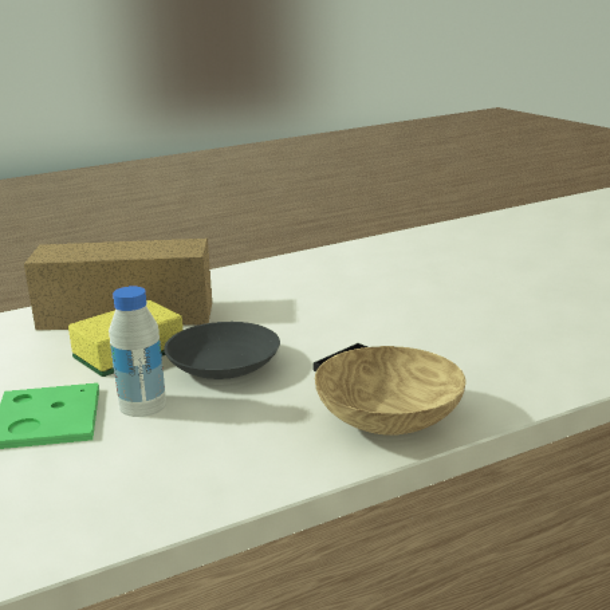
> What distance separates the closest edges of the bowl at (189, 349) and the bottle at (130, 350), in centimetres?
2.7 cm
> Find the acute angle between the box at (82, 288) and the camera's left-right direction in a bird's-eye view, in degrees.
2 degrees
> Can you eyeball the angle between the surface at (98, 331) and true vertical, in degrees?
90 degrees
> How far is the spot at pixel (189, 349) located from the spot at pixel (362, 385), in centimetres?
21.0 cm
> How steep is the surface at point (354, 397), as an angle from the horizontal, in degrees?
33 degrees
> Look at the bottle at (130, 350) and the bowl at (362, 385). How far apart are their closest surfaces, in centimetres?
15.0 cm
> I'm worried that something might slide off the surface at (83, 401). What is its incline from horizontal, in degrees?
0 degrees
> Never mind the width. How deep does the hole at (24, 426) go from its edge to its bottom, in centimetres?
0.3 cm
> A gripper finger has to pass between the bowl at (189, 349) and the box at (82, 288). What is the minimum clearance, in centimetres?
5.7 cm
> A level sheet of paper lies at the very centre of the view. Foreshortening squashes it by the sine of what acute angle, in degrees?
22 degrees
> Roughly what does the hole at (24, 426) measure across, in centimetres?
3.0 cm
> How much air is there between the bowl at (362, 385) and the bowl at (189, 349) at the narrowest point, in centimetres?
7.8 cm
